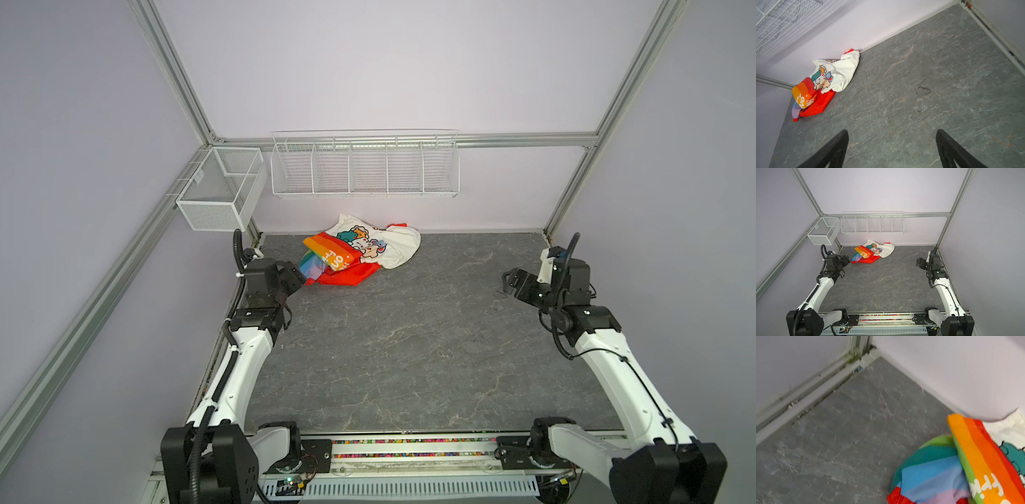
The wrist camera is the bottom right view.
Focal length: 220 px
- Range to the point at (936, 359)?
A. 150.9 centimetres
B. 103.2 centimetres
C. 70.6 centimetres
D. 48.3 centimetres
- D
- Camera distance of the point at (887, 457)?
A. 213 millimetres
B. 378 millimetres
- B
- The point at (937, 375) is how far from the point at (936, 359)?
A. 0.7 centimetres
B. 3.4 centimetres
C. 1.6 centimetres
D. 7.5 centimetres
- B
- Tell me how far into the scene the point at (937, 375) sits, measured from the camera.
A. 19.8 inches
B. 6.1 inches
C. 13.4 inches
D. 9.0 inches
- A
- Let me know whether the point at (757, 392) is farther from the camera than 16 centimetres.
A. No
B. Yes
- B
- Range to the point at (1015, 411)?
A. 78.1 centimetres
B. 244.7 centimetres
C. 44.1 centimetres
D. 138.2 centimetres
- C
